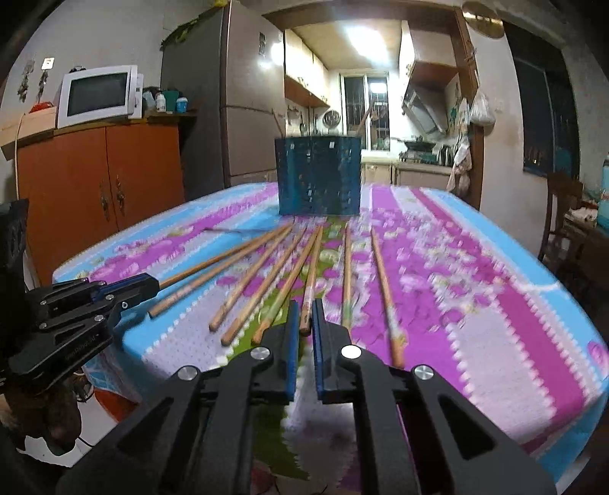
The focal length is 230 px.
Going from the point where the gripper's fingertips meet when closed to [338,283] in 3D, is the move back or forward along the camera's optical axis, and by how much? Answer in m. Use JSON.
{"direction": "forward", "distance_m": 0.070}

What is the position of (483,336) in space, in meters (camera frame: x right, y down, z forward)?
(0.124, 0.058, 0.120)

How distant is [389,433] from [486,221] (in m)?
0.48

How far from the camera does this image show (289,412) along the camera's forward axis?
91 mm

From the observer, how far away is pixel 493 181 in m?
1.09

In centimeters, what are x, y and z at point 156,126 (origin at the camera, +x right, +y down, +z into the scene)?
(-67.0, -56.2, 78.1)

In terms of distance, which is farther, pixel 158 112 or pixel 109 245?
pixel 158 112

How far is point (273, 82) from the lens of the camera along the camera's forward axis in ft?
3.65

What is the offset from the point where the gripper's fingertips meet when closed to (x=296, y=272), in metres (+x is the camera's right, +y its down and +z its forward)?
(-0.009, -0.018, 0.086)

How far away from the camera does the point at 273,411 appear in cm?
9.2

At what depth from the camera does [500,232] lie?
30.5 cm

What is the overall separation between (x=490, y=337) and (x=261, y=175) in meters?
1.24

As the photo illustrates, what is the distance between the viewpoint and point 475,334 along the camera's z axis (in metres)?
0.12

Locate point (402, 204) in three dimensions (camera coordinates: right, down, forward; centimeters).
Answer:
(21.1, -10.3, 47.1)

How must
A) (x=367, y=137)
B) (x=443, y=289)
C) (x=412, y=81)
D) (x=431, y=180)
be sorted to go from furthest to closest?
(x=367, y=137)
(x=412, y=81)
(x=431, y=180)
(x=443, y=289)

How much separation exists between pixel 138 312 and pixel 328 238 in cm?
23.2

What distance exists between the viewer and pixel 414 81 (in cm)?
160.4

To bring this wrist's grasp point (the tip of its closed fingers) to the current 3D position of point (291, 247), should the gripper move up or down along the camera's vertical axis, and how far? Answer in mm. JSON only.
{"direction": "up", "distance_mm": 41}

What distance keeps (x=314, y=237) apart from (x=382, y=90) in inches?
149.61

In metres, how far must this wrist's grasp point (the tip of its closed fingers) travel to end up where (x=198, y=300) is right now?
0.10

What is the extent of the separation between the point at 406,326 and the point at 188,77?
55.84 inches

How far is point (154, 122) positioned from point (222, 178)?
443 mm

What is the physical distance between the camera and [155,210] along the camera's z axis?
881mm

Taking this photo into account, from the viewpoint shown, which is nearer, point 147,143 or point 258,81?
point 147,143

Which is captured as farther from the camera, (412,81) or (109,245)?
(412,81)

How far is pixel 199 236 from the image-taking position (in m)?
0.33

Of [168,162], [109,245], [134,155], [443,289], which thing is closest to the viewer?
[443,289]
